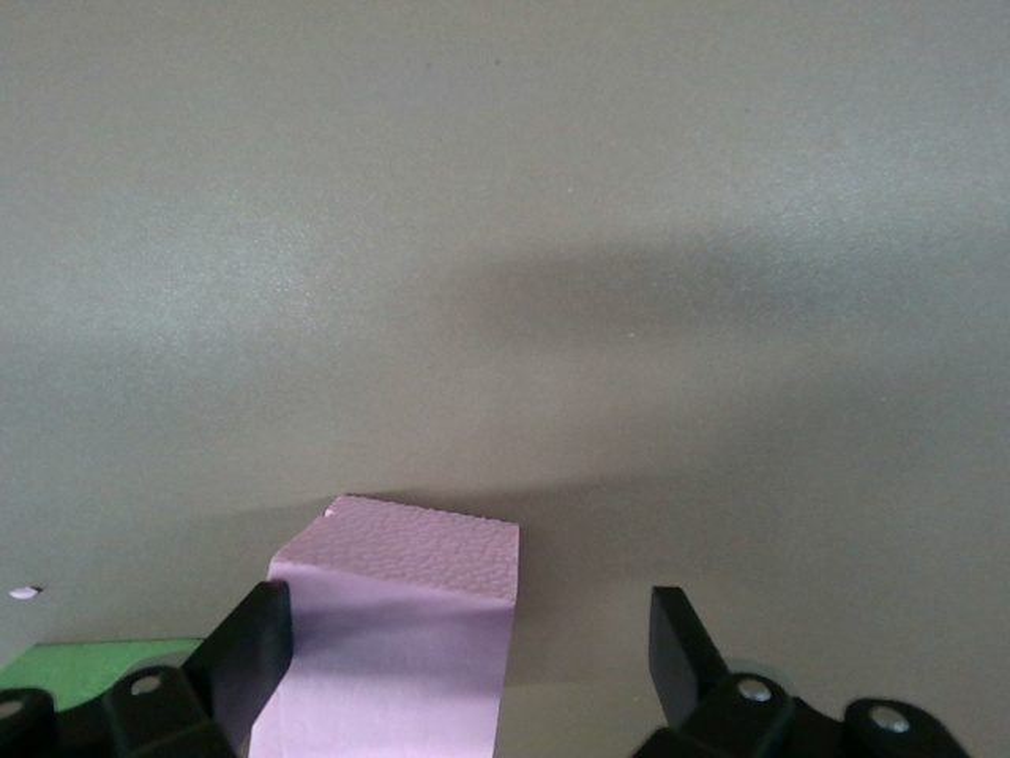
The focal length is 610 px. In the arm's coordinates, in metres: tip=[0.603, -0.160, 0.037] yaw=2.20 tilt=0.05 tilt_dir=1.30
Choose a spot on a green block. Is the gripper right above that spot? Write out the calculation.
Green block: pixel (78, 664)
Where the gripper would land: (471, 617)
Gap right in the picture ≈ -0.127 m
Gap up in the picture ≈ -0.028 m
Picture right, in the arm's axes = (cos(yaw), sin(yaw)) = (cos(2.20), sin(2.20)) = (-0.589, 0.808)
Picture up, in the arm's axes = (-sin(yaw), cos(yaw)) = (-0.808, -0.589)
Move = gap right * picture right + gap up * picture up = -0.127 * (-0.589, 0.808) + (-0.028) * (-0.808, -0.589) = (0.097, -0.086) m
Goal = tip + move = (0.603, -0.160) + (0.097, -0.086) = (0.700, -0.246) m
Length of the move = sqrt(0.097^2 + (-0.086)^2) = 0.130 m
Lined up (within 0.02 m)? 0.130 >= 0.02, so no
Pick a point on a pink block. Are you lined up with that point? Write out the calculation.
Pink block: pixel (395, 624)
Where the gripper would land: (471, 617)
Gap right in the picture ≈ -0.018 m
Gap up in the picture ≈ 0.008 m
Picture right, in the arm's axes = (cos(yaw), sin(yaw)) = (cos(2.20), sin(2.20)) = (-0.589, 0.808)
Picture up, in the arm's axes = (-sin(yaw), cos(yaw)) = (-0.808, -0.589)
Move = gap right * picture right + gap up * picture up = -0.018 * (-0.589, 0.808) + 0.008 * (-0.808, -0.589) = (0.004, -0.019) m
Goal = tip + move = (0.603, -0.160) + (0.004, -0.019) = (0.607, -0.179) m
Length of the move = sqrt(0.004^2 + (-0.019)^2) = 0.019 m
Lined up (within 0.02 m)? 0.019 < 0.02, so yes
